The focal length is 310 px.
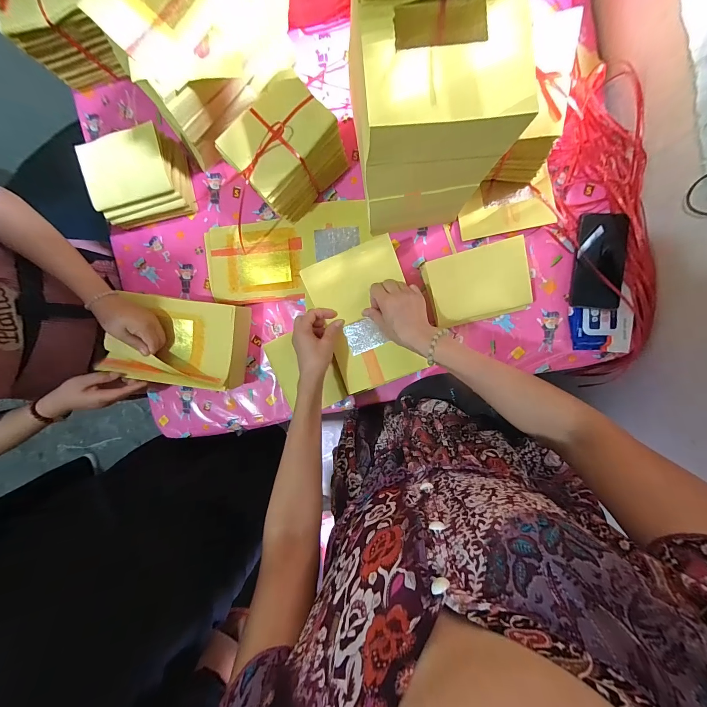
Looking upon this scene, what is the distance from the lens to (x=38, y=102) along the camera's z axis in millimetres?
1427

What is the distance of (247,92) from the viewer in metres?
0.523

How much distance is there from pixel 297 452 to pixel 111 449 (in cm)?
155.0

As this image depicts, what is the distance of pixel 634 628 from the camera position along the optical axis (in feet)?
0.529

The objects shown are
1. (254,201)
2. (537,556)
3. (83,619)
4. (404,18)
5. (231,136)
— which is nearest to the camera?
(537,556)

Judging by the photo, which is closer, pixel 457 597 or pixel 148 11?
pixel 457 597

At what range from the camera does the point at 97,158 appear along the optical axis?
53.5 cm

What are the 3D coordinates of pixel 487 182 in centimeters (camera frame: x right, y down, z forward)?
(24.8, -31.8, 58.2)

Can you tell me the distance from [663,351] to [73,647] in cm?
95.4

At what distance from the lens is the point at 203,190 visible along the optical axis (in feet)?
2.085

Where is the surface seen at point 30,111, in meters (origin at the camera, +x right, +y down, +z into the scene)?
(-1.449, -1.089, 1.406)

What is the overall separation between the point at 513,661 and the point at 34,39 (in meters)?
0.971

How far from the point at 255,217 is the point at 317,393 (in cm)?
39.8

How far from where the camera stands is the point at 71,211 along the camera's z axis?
3.511 feet

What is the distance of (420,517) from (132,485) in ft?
1.538

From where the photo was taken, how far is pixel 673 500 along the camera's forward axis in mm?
241

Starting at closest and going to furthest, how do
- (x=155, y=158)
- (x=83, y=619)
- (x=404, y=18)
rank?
(x=404, y=18) < (x=83, y=619) < (x=155, y=158)

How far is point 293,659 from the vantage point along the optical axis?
22.9cm

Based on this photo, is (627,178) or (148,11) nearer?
(148,11)

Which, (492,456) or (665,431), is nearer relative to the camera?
(492,456)

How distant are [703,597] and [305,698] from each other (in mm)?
238

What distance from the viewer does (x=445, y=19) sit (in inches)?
11.96

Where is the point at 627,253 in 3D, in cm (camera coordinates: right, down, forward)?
(47.9, -17.4, 54.6)
